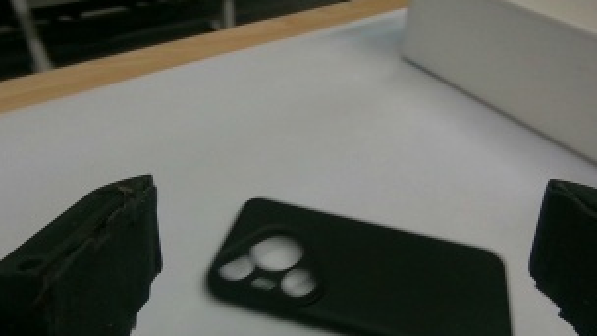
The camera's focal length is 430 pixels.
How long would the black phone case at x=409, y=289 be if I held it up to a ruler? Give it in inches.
6.3 in
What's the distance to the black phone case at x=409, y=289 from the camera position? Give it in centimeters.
23.2 cm
